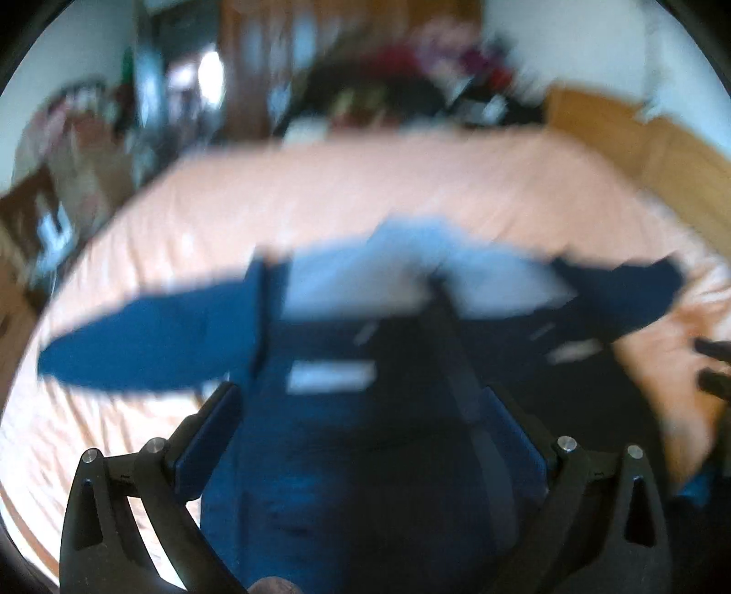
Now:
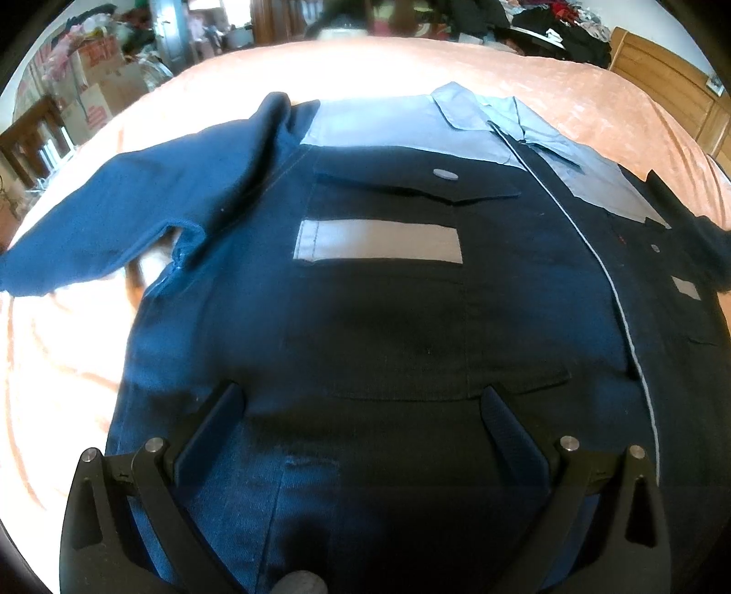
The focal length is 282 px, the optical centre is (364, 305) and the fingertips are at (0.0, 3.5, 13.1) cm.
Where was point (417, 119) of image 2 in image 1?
[356, 273]
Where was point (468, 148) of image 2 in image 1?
[390, 299]
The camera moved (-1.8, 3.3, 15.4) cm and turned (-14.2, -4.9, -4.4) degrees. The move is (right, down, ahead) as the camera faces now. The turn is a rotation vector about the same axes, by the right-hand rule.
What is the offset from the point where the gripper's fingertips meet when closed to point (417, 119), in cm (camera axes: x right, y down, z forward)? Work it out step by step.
In image 1: (356, 273)
Lens distortion: too large to triangulate
Depth ≈ 24.4 cm
Right of the camera ≈ 5.6 cm
Down from the camera ≈ -19.6 cm
From the fingertips = (right, down, depth) - fingertips = (5.6, -19.6, 24.4) - (0.0, 3.5, 13.1) = (5.6, -23.1, 11.3) cm
Between the fingers? no
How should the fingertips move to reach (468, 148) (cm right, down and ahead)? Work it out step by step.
In image 1: (390, 299)
Lens distortion: too large to triangulate
Depth ≈ 21.7 cm
Right of the camera ≈ 9.6 cm
Down from the camera ≈ -14.5 cm
From the fingertips = (right, down, depth) - fingertips = (9.6, -14.5, 21.7) - (0.0, 3.5, 13.1) = (9.6, -18.0, 8.6) cm
Between the fingers? no
